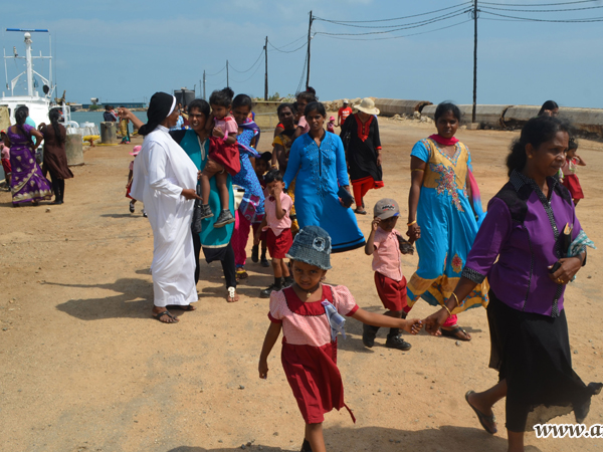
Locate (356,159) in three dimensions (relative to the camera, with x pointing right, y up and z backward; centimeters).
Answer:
(96, 117, -981)

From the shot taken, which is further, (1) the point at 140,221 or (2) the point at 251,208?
(1) the point at 140,221

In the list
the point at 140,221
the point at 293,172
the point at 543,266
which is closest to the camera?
the point at 543,266

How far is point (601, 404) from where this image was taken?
374cm

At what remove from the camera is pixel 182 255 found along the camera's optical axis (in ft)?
17.4

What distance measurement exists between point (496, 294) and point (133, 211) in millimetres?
8551

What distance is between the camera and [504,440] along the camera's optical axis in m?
3.38

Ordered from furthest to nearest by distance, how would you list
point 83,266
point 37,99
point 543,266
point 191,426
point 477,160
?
point 37,99, point 477,160, point 83,266, point 191,426, point 543,266

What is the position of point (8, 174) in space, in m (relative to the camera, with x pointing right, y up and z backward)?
(-7.06, 1.25, -13.81)

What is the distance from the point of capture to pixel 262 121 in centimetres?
2942

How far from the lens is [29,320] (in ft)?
17.7

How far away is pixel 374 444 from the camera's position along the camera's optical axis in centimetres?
337

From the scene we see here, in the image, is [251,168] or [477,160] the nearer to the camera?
[251,168]

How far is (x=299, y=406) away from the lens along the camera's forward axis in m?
2.89

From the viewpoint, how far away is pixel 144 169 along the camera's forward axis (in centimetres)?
523

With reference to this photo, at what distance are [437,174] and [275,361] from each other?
6.71 ft

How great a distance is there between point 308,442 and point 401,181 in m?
11.0

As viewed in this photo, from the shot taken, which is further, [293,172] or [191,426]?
[293,172]

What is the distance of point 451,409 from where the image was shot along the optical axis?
3762 millimetres

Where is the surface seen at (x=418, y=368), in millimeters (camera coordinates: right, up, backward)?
(911, -1106, -4352)

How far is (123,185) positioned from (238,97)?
852cm

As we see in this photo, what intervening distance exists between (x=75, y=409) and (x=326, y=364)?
76.0 inches

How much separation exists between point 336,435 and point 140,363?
1.80 m
